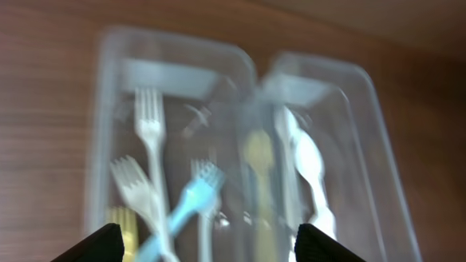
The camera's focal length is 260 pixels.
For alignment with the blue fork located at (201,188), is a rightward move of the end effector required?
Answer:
No.
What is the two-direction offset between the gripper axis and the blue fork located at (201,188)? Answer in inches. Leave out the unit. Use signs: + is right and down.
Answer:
[-0.4, 4.0]
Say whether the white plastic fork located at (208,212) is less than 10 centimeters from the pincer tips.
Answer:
No.
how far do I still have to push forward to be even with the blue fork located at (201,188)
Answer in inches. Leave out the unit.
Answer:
6.6
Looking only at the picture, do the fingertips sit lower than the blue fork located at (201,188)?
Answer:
Yes.
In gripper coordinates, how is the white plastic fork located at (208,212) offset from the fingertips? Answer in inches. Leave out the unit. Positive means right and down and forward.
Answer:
[-0.1, 4.8, 6.0]
